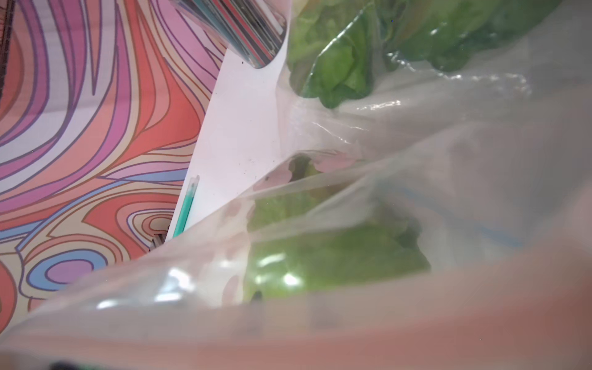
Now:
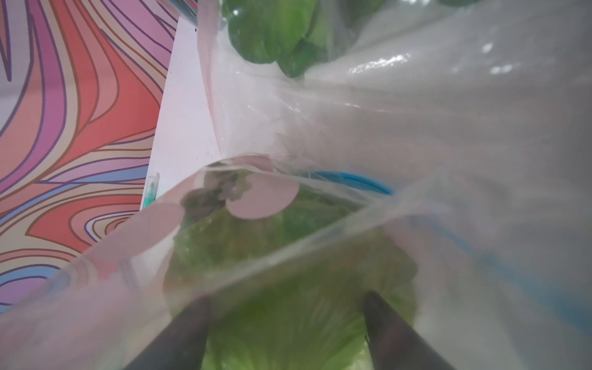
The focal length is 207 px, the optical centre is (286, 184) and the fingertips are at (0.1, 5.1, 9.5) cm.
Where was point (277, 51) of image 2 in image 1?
[319, 90]
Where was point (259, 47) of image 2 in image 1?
[308, 87]
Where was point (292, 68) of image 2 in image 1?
[330, 102]
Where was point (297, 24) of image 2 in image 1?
[336, 73]
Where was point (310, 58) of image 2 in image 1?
[344, 96]
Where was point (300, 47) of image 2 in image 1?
[338, 88]
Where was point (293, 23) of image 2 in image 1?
[332, 73]
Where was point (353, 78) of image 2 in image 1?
[375, 112]
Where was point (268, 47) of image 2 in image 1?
[313, 87]
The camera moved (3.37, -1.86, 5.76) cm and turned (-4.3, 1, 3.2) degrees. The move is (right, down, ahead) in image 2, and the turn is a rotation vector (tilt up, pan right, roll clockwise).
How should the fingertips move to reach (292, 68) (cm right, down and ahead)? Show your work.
In image 1: (330, 102)
Lens distortion: small
Corrected for the turn = (330, 102) rotated by (4.3, -1, -3.2) degrees = (322, 81)
Parallax in x = 322 - 292 = 30 px
Pixels from centre = 322 - 286 = 36 px
Depth = (focal length * move right - pixels from centre * move ahead) / parallax = (207 * 3.37 - 36 * 5.76) / 30 = (697.59 - 207.36) / 30 = 490.23 / 30 = 16.3 cm
Right of the camera ~ 0.5 cm
Down from the camera ~ -8.5 cm
From the fingertips = (right, down, depth) - fingertips = (0.5, -8.5, 16.3) - (0.1, 5.1, 9.5) = (0.4, -13.6, 6.8) cm
Between the fingers? no
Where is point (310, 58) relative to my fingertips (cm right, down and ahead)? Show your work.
In image 1: (344, 96)
Lens distortion: small
Corrected for the turn = (344, 96) rotated by (4.3, -1, -3.2) degrees = (337, 74)
Parallax in x = 337 - 310 = 27 px
Pixels from centre = 337 - 286 = 51 px
Depth = (focal length * move right - pixels from centre * move ahead) / parallax = (207 * 3.37 - 51 * 5.76) / 27 = (697.59 - 293.76) / 27 = 403.83 / 27 = 15.0 cm
Right of the camera ~ 1.8 cm
Down from the camera ~ -8.5 cm
From the fingertips = (right, down, depth) - fingertips = (1.8, -8.5, 15.0) - (0.1, 5.1, 9.5) = (1.7, -13.6, 5.5) cm
Between the fingers? no
